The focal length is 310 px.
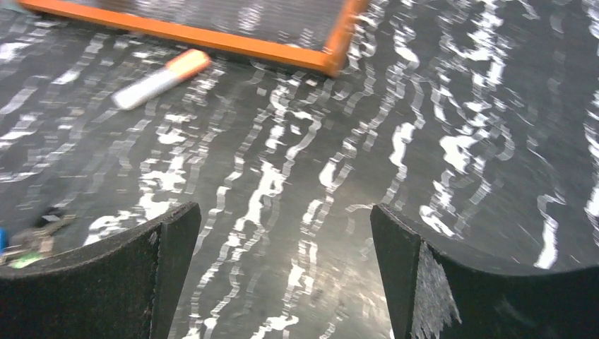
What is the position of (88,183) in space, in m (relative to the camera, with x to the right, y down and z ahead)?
(-0.226, 0.011, 0.325)

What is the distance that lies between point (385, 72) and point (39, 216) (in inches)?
15.94

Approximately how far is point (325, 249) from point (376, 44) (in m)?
0.26

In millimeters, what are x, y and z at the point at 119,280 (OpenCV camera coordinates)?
(-48, 29, 81)

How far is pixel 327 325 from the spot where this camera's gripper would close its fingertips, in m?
0.14

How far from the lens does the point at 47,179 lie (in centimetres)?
33.2

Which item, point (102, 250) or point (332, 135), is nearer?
point (102, 250)

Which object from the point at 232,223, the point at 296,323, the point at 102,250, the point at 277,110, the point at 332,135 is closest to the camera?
the point at 102,250

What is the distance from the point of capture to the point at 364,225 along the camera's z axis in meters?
0.28

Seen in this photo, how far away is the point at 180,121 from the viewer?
0.35m

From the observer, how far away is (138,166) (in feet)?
1.08

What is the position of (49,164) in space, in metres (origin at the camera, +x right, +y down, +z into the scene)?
(-0.282, -0.009, 0.341)

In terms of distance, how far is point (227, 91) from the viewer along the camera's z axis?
366 mm

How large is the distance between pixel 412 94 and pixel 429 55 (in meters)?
0.07

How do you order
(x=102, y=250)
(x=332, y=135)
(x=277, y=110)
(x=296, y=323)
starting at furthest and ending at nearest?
(x=277, y=110), (x=332, y=135), (x=296, y=323), (x=102, y=250)

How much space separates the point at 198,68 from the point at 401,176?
0.27m

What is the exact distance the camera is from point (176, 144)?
0.34m

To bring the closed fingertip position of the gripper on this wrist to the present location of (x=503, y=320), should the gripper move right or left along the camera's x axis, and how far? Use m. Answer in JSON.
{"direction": "right", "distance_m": 0.047}

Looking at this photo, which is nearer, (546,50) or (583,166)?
(583,166)

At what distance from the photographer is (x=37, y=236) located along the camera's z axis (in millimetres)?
302

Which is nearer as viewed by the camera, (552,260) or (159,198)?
(552,260)

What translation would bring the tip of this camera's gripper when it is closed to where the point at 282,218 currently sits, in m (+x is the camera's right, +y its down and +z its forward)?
(-0.008, 0.025, 0.138)

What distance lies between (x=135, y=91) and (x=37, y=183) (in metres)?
0.14

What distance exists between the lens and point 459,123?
1.042ft

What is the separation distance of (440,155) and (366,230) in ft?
0.36

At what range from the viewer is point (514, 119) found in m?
0.32

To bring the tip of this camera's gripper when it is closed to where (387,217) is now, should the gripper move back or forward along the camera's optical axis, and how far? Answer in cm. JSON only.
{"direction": "back", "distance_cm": 2.6}
